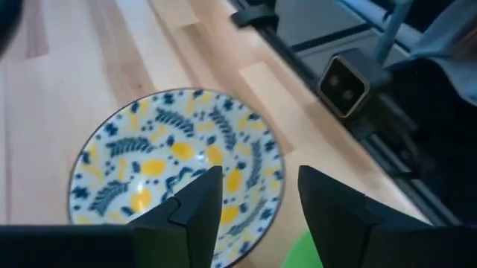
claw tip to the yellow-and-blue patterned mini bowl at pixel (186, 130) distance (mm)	97
